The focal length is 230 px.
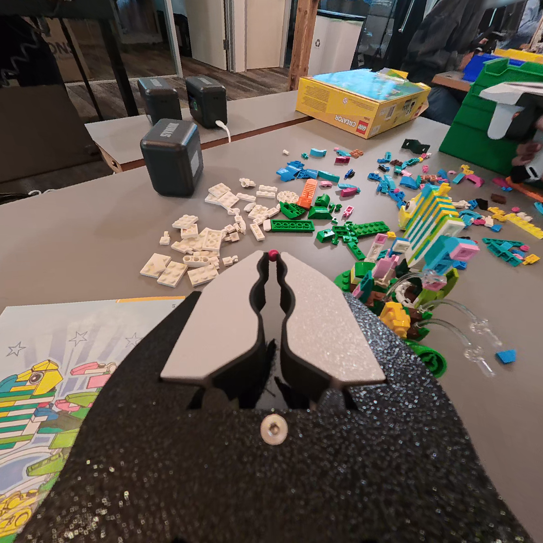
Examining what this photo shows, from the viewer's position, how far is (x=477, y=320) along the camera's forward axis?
0.595ft

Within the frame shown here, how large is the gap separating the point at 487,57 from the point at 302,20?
97.64 inches

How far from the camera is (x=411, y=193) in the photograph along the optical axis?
33.3 cm

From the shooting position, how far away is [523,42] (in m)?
1.86

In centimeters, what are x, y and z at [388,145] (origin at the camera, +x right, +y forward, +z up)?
(22.7, 44.3, 24.4)

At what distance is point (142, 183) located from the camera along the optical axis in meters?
0.28

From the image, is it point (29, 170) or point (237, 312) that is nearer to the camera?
point (237, 312)

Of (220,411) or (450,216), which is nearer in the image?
(220,411)

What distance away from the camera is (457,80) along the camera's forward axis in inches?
48.80

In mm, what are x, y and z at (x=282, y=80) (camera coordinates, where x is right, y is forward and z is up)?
(169, 3631, 3040)

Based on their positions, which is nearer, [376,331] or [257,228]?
[376,331]

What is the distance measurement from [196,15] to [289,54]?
5.573ft

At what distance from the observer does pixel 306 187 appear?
305 mm

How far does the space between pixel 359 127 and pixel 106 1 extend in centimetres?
141.1

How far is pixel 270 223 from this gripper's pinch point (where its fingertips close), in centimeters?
11.8

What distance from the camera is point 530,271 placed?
249 millimetres

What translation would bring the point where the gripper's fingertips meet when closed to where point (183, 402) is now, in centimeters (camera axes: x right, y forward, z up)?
(-2.3, -8.6, -4.3)

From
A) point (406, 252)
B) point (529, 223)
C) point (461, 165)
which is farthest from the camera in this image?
point (461, 165)

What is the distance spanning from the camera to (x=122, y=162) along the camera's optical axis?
0.31 meters

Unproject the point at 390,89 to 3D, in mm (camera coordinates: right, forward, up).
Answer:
(246, 472, 377)

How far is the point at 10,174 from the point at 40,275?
222 millimetres

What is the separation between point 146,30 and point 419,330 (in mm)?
5269

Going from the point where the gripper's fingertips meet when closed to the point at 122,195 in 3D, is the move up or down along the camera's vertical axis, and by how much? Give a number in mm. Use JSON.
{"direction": "up", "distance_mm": 79}

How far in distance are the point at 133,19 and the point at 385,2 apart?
154.84 inches

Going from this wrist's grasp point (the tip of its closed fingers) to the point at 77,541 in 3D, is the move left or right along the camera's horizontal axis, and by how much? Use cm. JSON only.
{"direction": "left", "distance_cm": 3.1}

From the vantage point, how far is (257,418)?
0.168ft

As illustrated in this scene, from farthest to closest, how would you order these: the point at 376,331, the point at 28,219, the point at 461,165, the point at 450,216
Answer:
the point at 461,165 > the point at 28,219 > the point at 450,216 > the point at 376,331
